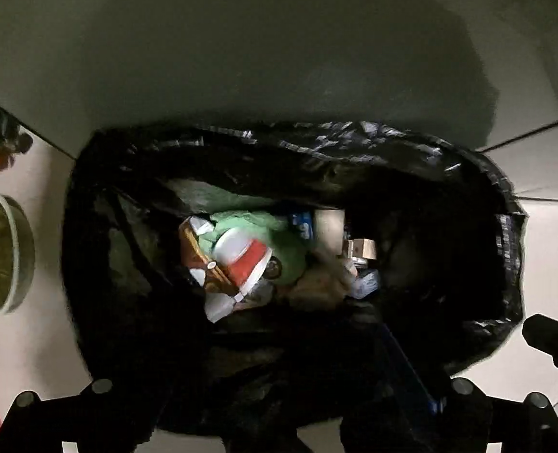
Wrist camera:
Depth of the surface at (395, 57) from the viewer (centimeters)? 11.5 centimeters from the camera.
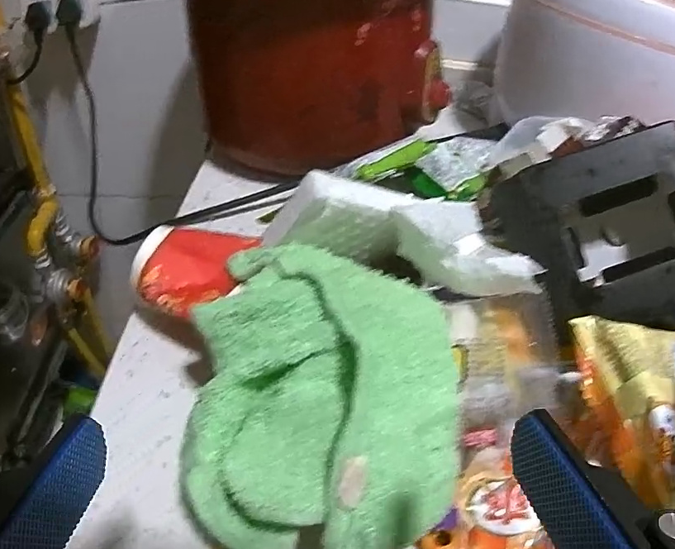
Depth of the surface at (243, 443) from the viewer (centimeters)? 19.9 centimeters from the camera.
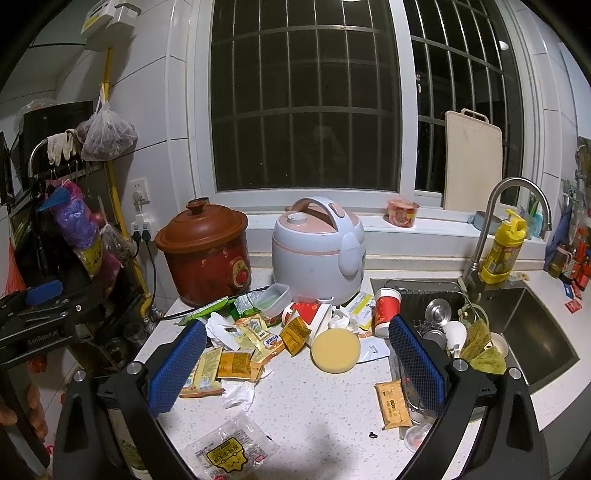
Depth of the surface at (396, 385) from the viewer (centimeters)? 30.5 centimeters from the camera.
